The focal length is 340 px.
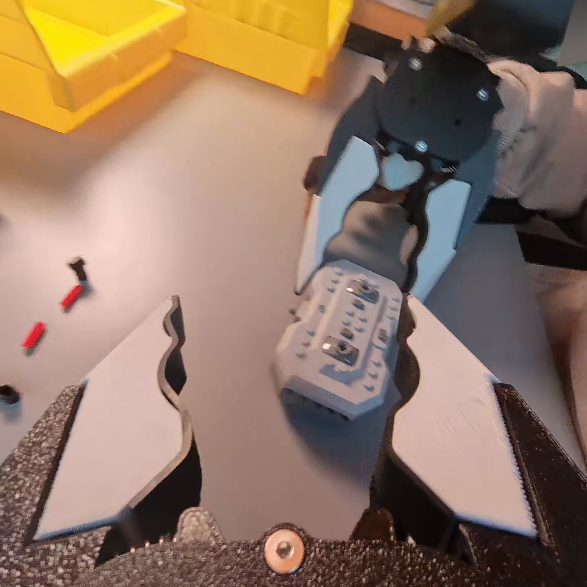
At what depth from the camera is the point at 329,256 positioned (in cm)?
28.6

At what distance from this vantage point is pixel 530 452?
6.9 cm

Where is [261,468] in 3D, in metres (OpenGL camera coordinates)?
(-0.017, -0.093, -0.170)

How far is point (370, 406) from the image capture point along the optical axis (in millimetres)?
175

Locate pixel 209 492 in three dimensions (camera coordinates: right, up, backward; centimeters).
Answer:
(-4.2, -9.9, -15.8)

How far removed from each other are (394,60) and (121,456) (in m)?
0.243

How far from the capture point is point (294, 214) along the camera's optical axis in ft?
1.011

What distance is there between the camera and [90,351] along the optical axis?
19.2cm

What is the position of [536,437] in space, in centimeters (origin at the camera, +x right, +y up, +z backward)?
(5.3, -3.2, -7.2)

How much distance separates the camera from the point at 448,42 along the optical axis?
7.98 inches

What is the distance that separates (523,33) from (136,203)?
24.7 centimetres

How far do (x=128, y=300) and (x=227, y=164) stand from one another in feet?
0.564

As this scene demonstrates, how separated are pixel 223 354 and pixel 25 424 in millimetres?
103

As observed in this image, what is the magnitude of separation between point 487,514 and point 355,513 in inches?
5.25

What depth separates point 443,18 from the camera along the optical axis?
0.589ft

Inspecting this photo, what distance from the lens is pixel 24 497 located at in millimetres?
59

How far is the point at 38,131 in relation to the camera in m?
0.302
